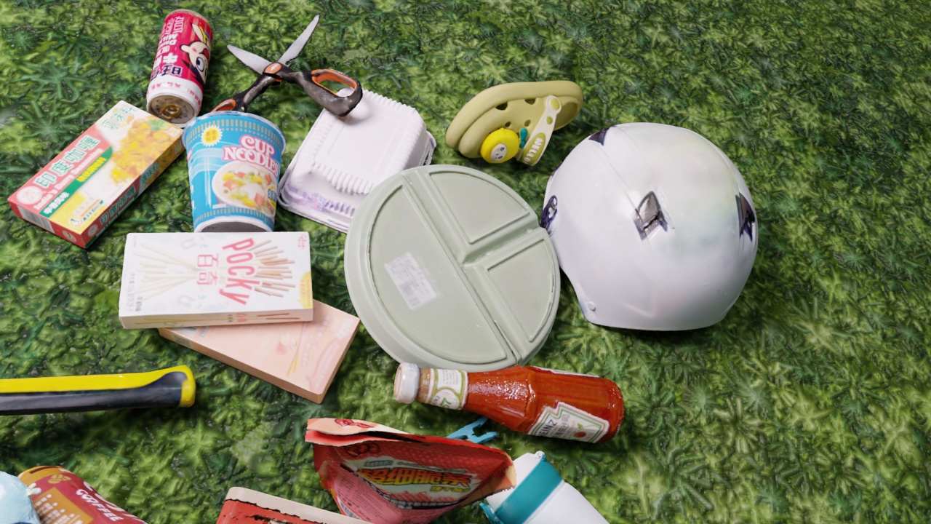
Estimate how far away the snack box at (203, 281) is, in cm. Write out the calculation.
Edge pixels: (120, 281), (311, 275)
Real span ≈ 16.9 cm
Span in the image = √((311 - 120)² + (281 - 275)²) = 191 px
Focal length ≈ 670 px
Depth = focal length × real span / span in the image = 670 × 16.9 / 191 = 59.3 cm
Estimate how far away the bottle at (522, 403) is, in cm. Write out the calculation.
Edge pixels: (394, 380), (623, 414)
Real span ≈ 20.7 cm
Span in the image = √((623 - 394)² + (414 - 380)²) = 232 px
Depth = focal length × real span / span in the image = 670 × 20.7 / 232 = 59.8 cm
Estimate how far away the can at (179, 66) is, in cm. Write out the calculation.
Edge pixels: (193, 11), (169, 121)
Real span ≈ 12.3 cm
Span in the image = √((193 - 169)² + (121 - 11)²) = 113 px
Depth = focal length × real span / span in the image = 670 × 12.3 / 113 = 72.9 cm
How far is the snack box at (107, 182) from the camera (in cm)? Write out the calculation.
Edge pixels: (42, 228), (155, 115)
Real span ≈ 15.6 cm
Span in the image = √((155 - 42)² + (228 - 115)²) = 160 px
Depth = focal length × real span / span in the image = 670 × 15.6 / 160 = 65.3 cm
